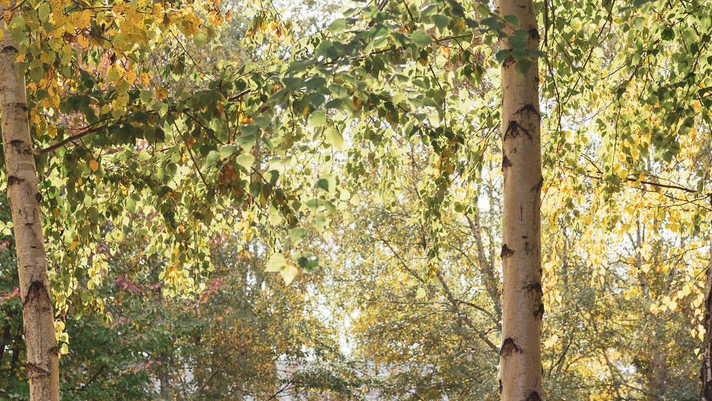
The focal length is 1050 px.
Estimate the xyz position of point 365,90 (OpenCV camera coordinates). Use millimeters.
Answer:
(35, -377, 3631)

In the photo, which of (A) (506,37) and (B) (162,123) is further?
(B) (162,123)

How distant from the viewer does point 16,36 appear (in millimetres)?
4452

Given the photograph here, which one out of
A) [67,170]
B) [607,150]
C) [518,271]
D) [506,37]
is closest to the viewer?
[506,37]

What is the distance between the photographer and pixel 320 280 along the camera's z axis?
2282cm

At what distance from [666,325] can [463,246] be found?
186 inches

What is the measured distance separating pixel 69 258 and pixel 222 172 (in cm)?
216

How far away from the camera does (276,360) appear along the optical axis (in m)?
21.7

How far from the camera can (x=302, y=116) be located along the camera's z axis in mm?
4321

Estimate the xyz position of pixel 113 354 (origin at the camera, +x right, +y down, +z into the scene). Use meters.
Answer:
(-3.98, 2.54, 17.44)

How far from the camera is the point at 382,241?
73.1ft

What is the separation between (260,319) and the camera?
20.9 metres

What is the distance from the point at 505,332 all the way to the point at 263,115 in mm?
2284

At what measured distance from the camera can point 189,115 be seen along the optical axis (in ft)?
18.0

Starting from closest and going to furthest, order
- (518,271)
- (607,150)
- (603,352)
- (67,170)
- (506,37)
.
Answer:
(506,37) < (518,271) < (67,170) < (607,150) < (603,352)

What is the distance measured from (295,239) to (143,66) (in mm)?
3692

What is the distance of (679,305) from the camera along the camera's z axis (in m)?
22.1

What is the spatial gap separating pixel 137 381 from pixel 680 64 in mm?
13599

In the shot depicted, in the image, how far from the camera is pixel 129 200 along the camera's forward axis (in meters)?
6.48

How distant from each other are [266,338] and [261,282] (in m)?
1.70

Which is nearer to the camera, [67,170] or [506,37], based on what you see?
[506,37]

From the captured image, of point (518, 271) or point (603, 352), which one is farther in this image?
point (603, 352)

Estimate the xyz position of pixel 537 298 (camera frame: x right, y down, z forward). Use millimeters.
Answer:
(880, 471, 5011)
